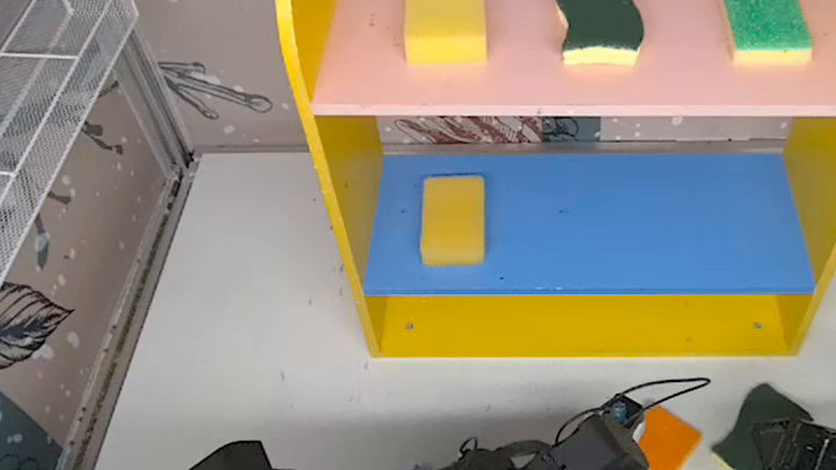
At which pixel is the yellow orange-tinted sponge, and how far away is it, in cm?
(452, 206), 94.6 cm
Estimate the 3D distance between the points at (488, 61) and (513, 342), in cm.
39.4
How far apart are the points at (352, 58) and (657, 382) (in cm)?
38.1
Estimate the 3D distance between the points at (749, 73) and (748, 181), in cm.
28.6
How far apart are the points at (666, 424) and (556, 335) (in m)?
0.17
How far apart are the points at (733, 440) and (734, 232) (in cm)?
23.0
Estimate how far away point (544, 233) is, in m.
0.95
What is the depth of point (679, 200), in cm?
97.7
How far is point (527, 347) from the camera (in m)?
1.00
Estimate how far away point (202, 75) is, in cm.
118.1
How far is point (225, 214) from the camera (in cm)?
116.4
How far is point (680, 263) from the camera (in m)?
0.92
